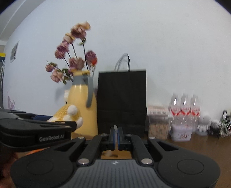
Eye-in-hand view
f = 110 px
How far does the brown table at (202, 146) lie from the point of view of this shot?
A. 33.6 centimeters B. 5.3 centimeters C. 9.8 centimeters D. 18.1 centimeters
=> A. 33.6 centimeters
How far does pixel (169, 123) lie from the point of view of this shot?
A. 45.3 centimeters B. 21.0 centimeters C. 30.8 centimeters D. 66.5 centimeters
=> A. 45.3 centimeters
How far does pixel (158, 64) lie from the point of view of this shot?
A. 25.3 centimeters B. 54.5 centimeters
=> B. 54.5 centimeters
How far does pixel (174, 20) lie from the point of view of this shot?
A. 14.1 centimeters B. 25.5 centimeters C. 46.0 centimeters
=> C. 46.0 centimeters
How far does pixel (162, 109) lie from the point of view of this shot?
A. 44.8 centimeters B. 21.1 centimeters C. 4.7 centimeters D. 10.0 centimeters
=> A. 44.8 centimeters
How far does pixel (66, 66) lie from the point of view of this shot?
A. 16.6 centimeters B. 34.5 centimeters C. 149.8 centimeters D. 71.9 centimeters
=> D. 71.9 centimeters
